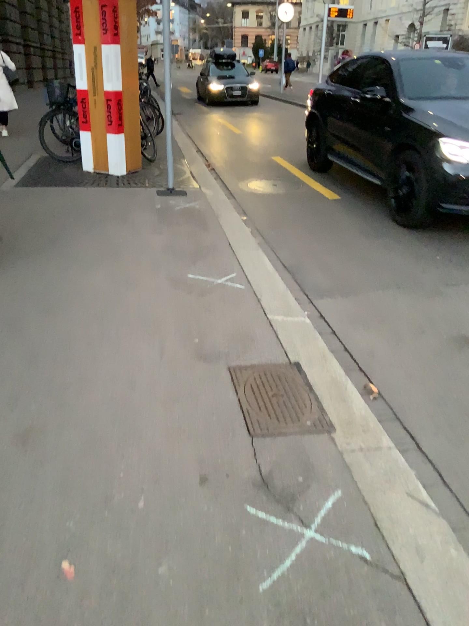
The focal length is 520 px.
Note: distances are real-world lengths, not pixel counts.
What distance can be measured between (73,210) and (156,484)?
369cm

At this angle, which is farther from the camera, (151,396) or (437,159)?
(437,159)

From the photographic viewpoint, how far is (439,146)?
4.73 metres

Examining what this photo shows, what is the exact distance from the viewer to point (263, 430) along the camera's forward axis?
2131mm

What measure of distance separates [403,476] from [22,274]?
8.99ft

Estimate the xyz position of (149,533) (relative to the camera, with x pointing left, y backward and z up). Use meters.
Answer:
(0.27, -1.63, -0.72)

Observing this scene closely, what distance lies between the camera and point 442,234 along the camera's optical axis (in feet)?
16.0

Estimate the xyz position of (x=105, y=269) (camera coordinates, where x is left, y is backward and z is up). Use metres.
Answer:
(0.90, -3.63, 0.26)

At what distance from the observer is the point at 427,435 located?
2.28 metres

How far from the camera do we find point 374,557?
5.24ft

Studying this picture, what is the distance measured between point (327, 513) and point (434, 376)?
126 cm

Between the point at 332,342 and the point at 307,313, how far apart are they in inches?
15.3

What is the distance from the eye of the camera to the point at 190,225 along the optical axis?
4.72 m

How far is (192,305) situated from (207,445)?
4.15ft

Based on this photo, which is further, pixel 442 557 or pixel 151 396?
pixel 151 396

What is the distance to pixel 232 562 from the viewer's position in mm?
1549

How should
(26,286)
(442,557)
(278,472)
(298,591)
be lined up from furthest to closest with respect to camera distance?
(26,286), (278,472), (442,557), (298,591)

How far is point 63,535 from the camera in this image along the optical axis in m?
1.61

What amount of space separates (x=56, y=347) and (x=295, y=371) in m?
1.22

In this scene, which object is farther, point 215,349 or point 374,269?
point 374,269

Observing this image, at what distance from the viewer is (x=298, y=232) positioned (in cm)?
484

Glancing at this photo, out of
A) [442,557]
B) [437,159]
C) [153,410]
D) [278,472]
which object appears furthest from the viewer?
[437,159]

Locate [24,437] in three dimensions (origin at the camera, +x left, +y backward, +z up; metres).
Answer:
(0.82, -2.02, -0.51)
